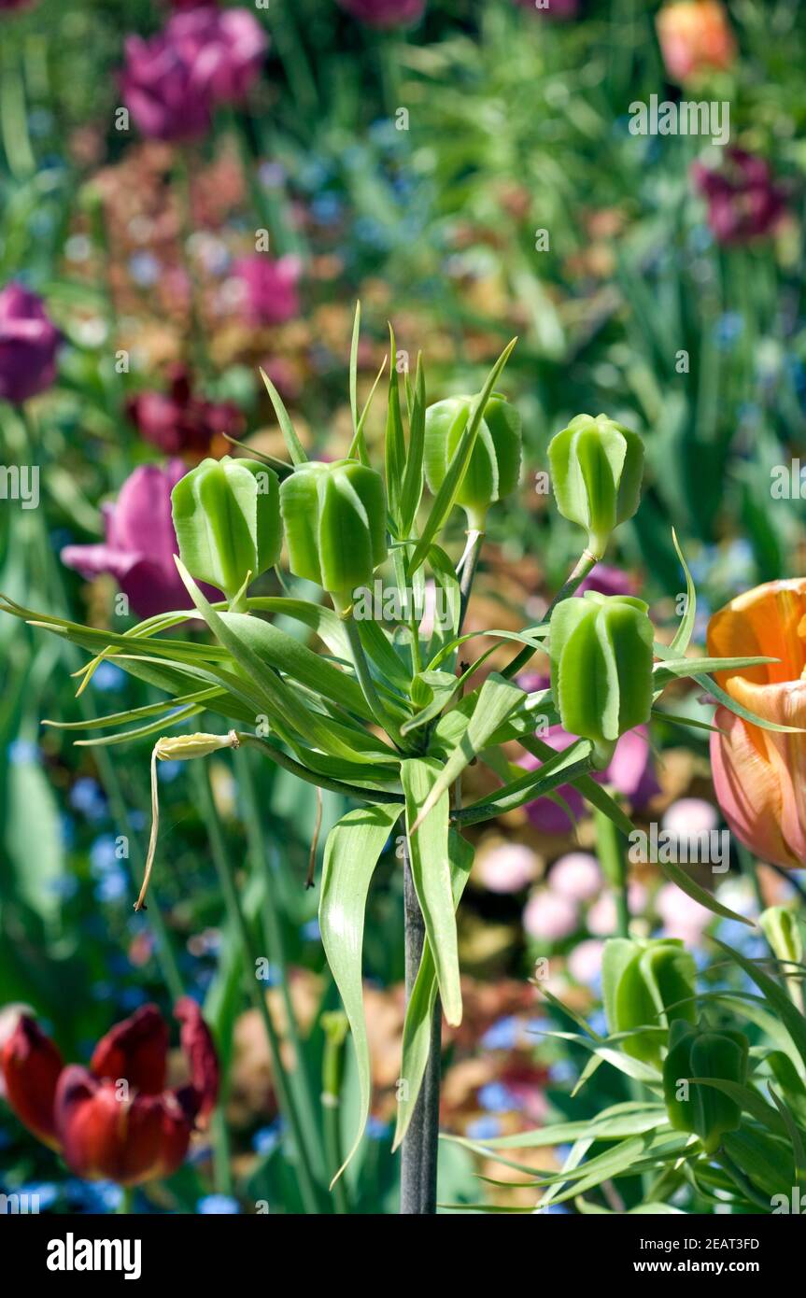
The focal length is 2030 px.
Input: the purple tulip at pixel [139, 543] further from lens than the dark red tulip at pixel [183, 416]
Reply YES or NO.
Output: NO
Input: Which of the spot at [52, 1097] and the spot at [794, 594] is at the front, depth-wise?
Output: spot at [794, 594]
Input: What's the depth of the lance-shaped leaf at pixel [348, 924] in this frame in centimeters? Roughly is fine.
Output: 49
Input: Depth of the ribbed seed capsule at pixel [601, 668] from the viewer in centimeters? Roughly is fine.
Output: 48
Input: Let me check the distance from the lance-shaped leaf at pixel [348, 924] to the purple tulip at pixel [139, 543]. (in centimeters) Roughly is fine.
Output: 32
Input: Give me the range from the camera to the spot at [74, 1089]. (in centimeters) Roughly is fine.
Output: 70
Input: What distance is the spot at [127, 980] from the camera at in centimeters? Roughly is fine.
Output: 113
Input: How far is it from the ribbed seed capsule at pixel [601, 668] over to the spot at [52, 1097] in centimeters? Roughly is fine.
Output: 33
